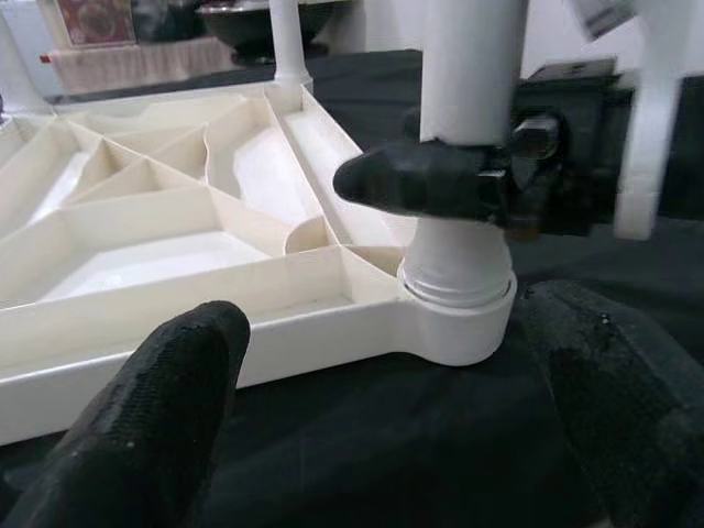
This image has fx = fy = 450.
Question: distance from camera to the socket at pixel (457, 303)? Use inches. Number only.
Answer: 7.1

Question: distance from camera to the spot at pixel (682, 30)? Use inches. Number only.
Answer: 4.6

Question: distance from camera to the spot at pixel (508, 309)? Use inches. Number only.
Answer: 7.4

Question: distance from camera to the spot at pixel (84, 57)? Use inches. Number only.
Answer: 42.2

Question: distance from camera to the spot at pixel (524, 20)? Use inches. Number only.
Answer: 5.4

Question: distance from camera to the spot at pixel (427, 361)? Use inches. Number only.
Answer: 7.8

